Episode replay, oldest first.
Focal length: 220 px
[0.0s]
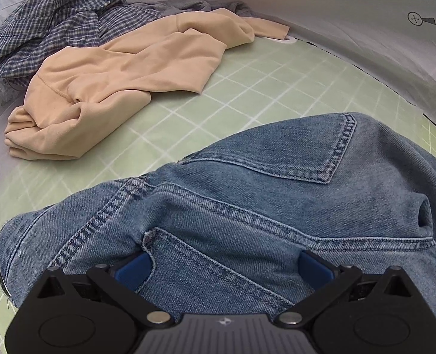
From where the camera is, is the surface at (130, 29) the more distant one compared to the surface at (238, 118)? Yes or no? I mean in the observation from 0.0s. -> yes
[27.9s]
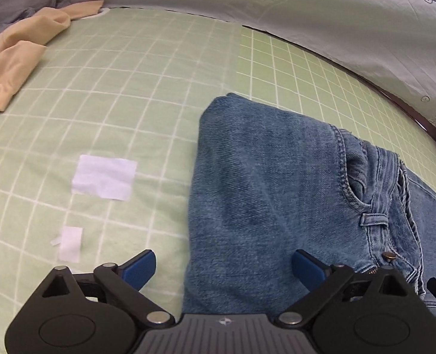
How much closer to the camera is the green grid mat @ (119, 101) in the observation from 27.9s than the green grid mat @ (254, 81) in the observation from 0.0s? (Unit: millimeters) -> 54 mm
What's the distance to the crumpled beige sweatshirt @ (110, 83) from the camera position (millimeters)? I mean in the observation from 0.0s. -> 257 mm
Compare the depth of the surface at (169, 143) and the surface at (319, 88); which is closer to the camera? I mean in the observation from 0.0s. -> the surface at (169, 143)
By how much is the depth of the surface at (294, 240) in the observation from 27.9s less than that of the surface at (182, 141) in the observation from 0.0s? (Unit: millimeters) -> 81 mm
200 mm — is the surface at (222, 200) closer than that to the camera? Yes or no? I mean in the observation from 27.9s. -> yes
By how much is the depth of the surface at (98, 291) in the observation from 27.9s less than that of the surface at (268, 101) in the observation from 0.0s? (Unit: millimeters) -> 175 mm
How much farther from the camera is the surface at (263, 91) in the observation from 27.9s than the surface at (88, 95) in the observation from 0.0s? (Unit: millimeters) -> 60 mm
